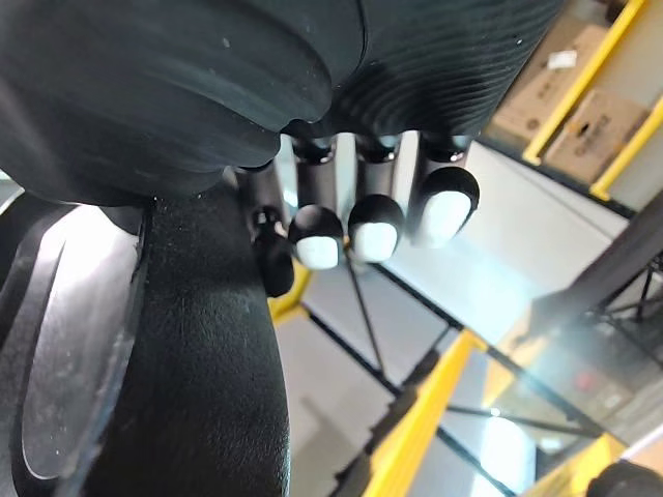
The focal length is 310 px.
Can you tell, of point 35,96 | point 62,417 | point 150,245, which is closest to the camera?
point 35,96

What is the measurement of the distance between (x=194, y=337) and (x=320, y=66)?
0.193ft

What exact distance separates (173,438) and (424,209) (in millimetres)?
96

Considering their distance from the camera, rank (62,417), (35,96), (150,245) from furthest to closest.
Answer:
(62,417), (150,245), (35,96)

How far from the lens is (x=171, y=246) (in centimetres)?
7.4

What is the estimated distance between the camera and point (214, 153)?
63mm

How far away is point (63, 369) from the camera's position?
0.100 m

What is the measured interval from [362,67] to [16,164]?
0.072 metres

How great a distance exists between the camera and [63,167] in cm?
6.0

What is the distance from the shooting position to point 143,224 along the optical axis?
74mm

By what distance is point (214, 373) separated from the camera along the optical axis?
0.067 metres

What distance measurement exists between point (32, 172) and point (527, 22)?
0.333ft

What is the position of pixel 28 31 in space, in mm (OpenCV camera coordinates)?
(-39, -30, 39)

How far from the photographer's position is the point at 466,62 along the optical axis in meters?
0.064

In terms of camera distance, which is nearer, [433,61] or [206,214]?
[433,61]

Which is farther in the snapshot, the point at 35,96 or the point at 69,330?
the point at 69,330

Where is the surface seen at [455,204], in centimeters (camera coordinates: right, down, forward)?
(4.3, -1.9, 10.6)

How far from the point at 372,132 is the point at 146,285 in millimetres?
68

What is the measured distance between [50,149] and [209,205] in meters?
0.040

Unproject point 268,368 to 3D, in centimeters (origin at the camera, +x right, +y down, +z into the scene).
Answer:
(-1.5, 2.7, 8.1)

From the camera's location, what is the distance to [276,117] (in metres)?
0.061

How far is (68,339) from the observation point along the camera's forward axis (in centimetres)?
10.3

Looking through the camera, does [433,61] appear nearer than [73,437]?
Yes
